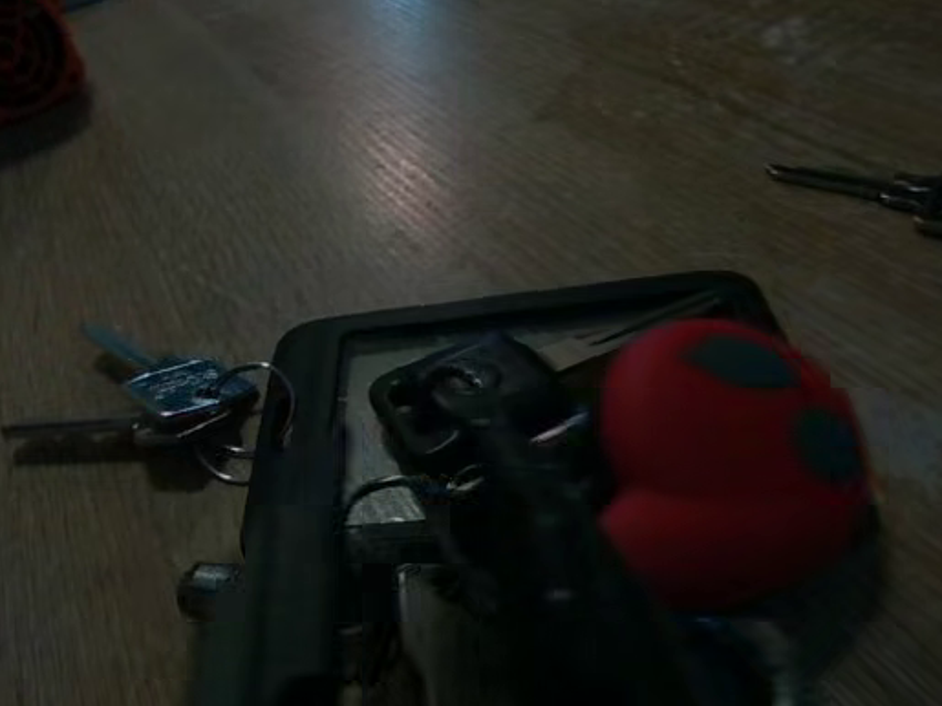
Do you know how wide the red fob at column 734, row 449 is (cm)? To fit around the red fob at column 734, row 449, the fingers should spread 4.1 centimetres.
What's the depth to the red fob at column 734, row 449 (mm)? The distance from the camera to the red fob at column 734, row 449 is 115 millimetres.
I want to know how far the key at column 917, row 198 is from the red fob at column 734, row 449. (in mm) In the real scene, the key at column 917, row 198 and the red fob at column 734, row 449 are separated by 115 millimetres, point to point.
